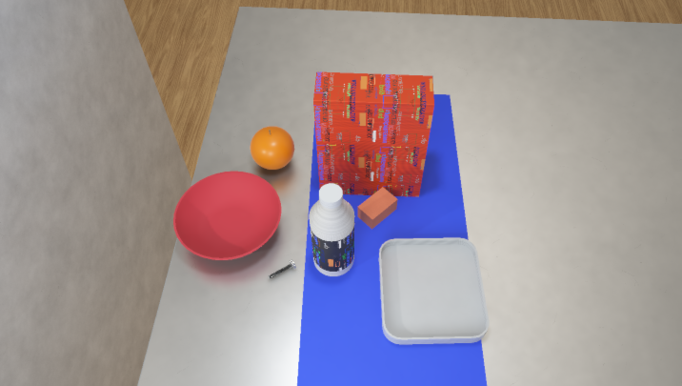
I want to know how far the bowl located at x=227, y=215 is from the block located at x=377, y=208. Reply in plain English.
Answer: The distance of the bowl located at x=227, y=215 from the block located at x=377, y=208 is about 236 mm.
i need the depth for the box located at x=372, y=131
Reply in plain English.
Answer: The range from the camera to the box located at x=372, y=131 is 789 mm.
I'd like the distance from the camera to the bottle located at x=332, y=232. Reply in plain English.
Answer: The camera is separated from the bottle located at x=332, y=232 by 734 mm.
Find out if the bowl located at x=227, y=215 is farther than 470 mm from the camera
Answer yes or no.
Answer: Yes.
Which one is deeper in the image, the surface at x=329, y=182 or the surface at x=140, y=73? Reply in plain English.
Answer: Measured from the camera, the farther of the surface at x=140, y=73 and the surface at x=329, y=182 is the surface at x=140, y=73.
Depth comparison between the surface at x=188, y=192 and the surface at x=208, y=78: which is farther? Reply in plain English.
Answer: Looking at the surface at x=188, y=192 and the surface at x=208, y=78, the one further back is the surface at x=208, y=78.
